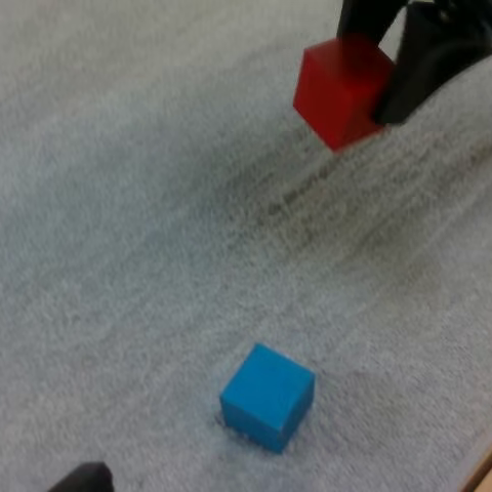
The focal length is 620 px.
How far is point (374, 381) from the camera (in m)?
0.30
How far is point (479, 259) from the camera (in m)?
0.35
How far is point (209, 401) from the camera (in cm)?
29.3
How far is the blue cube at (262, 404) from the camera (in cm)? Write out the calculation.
Real span ≈ 3.9 cm
Opposite edges: (245, 433), (290, 359)
Span in the image = √((290 - 245)² + (433 - 359)²) = 87 px
Depth = focal length · real span / span in the image = 620 · 3.9 / 87 = 27.8 cm
